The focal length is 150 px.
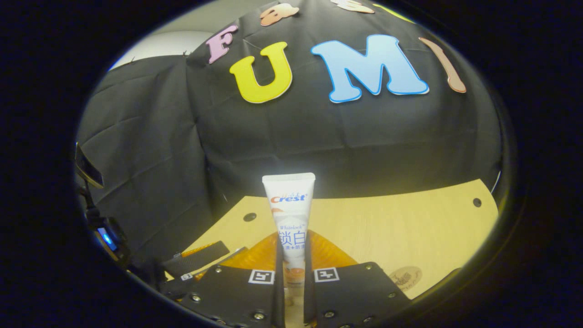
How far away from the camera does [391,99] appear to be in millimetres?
336

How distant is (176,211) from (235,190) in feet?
1.369

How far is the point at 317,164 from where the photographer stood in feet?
1.868

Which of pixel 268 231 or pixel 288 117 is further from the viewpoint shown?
pixel 288 117

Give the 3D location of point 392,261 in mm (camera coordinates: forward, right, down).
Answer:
(190, 213, 224)

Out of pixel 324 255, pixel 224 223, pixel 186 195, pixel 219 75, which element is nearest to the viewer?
pixel 324 255

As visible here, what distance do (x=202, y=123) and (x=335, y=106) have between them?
0.789 meters

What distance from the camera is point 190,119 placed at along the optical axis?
2.404 feet

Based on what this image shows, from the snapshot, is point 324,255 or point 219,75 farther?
point 219,75

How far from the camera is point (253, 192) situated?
30.79 inches

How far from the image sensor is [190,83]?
2.242ft

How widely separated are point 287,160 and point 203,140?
600 mm

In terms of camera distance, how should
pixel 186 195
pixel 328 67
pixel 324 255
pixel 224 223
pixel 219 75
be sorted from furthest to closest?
pixel 186 195 > pixel 219 75 > pixel 224 223 > pixel 328 67 > pixel 324 255

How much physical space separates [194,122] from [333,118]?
2.819 feet

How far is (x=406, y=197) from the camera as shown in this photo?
0.371 meters

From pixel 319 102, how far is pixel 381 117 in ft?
0.738

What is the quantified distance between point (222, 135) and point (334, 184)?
0.633m

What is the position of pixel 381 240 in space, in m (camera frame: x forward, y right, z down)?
(0.268, 0.218, 0.200)

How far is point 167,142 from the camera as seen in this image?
1.998 feet

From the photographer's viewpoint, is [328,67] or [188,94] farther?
[188,94]

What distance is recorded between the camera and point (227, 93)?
0.606 meters

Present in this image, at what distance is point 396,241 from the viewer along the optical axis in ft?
0.796

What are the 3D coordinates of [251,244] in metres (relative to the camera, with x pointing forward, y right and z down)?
(0.357, -0.118, 0.250)
